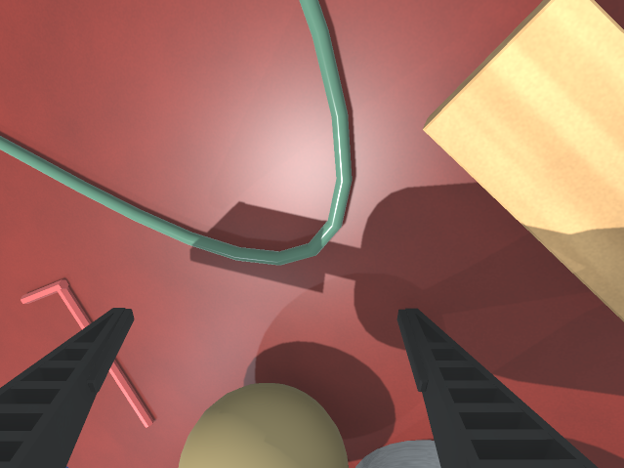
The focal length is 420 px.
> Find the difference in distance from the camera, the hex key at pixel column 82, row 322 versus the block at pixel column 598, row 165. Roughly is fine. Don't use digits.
Four inches
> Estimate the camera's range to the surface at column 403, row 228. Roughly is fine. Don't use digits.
Five inches
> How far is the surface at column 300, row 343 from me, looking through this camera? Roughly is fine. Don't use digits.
Six inches
